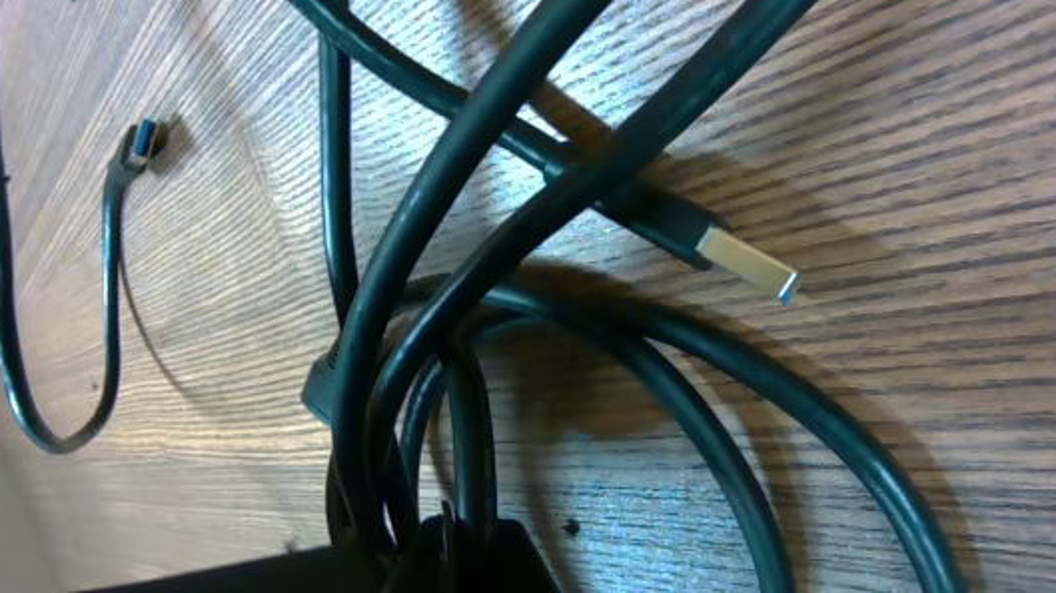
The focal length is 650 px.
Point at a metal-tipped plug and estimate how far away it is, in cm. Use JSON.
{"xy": [719, 246], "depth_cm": 9.3}
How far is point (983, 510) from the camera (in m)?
0.086
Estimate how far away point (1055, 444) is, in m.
0.079
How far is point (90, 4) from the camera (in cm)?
21.2
